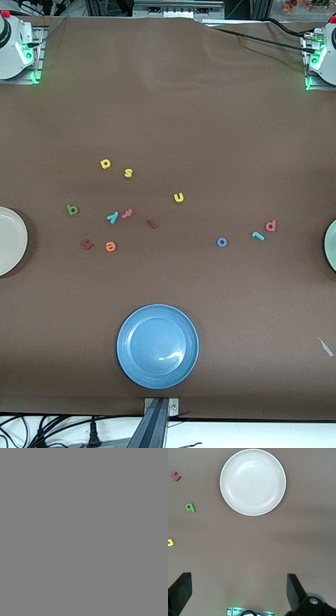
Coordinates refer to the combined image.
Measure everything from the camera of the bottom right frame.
[request] Report the distance the plate located at <252, 482> lies ahead of the fingertips along the gripper's heading. Answer in m. Format: JSON
[reply] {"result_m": 0.359}
[request] Estimate how far the plate located at <252, 482> sits to the left or right of the gripper tips. Answer in m. Format: JSON Count right as positive.
[reply] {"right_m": 0.018}
[request] Per the end effector's camera, does it need to go up or down to point at the plate located at <252, 482>? Format: JSON
[reply] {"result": "up"}
